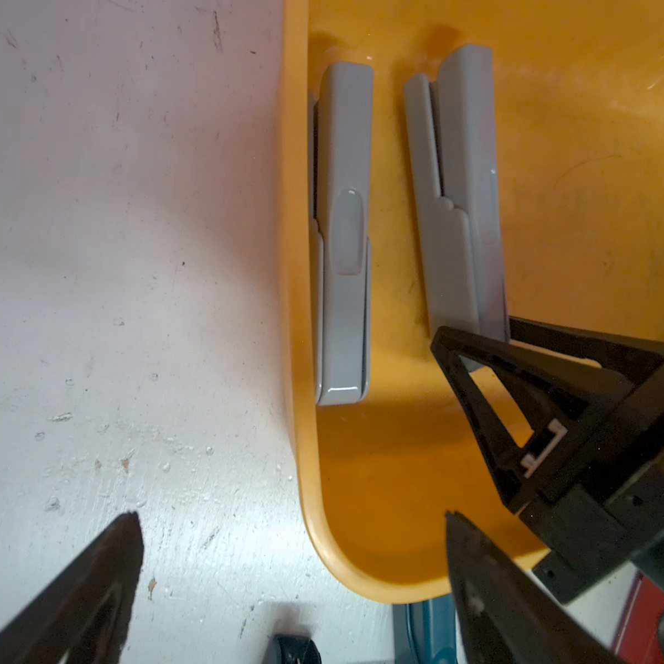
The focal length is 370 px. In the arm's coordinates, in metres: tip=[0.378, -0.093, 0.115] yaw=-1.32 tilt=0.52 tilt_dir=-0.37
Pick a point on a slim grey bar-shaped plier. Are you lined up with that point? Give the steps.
Slim grey bar-shaped plier: at (462, 190)
Where the gripper would land: (226, 421)
Gap right in the picture ≈ 0.108 m
Gap up in the picture ≈ 0.106 m
Picture right, in the arm's axes = (cos(yaw), sin(yaw)) = (cos(-1.32), sin(-1.32)) = (0.248, -0.969)
Picture up, in the arm's axes = (-sin(yaw), cos(yaw)) = (0.969, 0.248)
Move = gap right × picture right + gap up × picture up = 0.108 × (0.248, -0.969) + 0.106 × (0.969, 0.248) = (0.129, -0.078) m
New position = tip + move = (0.378, -0.093) + (0.129, -0.078) = (0.507, -0.171) m
Length of the move = √(0.129² + (-0.078)²) = 0.151 m
Lined up (within 0.02 m)? 0.151 ≥ 0.02, so no
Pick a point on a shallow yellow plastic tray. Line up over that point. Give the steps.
Shallow yellow plastic tray: at (617, 172)
Where the gripper would land: (226, 421)
Gap right in the picture ≈ 0.262 m
Gap up in the picture ≈ 0.136 m
Picture right, in the arm's axes = (cos(yaw), sin(yaw)) = (cos(-1.32), sin(-1.32)) = (0.248, -0.969)
Picture up, in the arm's axes = (-sin(yaw), cos(yaw)) = (0.969, 0.248)
Move = gap right × picture right + gap up × picture up = 0.262 × (0.248, -0.969) + 0.136 × (0.969, 0.248) = (0.197, -0.220) m
New position = tip + move = (0.378, -0.093) + (0.197, -0.220) = (0.575, -0.313) m
Length of the move = √(0.197² + (-0.220)²) = 0.295 m
Lined up before moving (within 0.02 m)? 0.295 ≥ 0.02, so no
